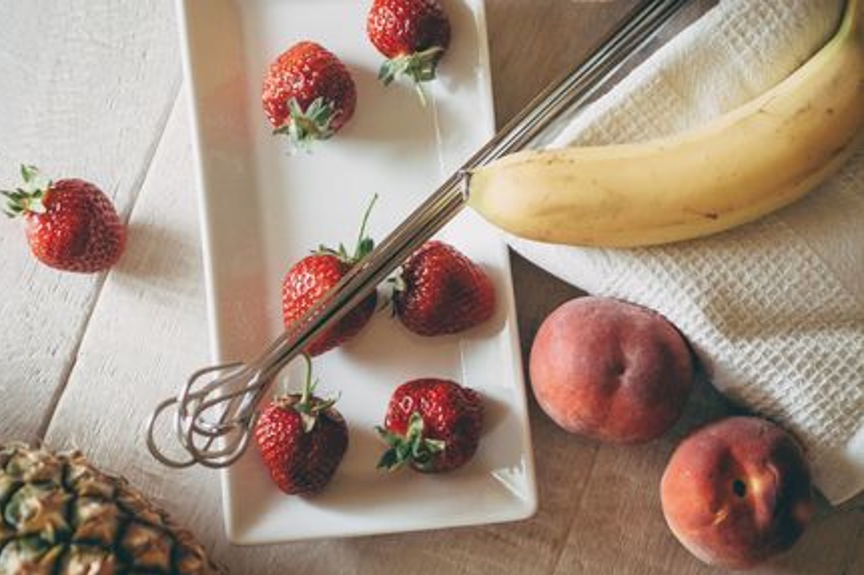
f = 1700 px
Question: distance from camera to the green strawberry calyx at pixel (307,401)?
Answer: 72.5 cm

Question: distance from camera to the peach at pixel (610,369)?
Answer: 70.3 cm

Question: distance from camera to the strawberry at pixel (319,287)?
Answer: 72.3 cm

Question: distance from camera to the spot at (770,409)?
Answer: 72.8 cm

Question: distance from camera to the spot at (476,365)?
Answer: 75.1 cm

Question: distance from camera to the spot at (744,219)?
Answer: 70.5 cm

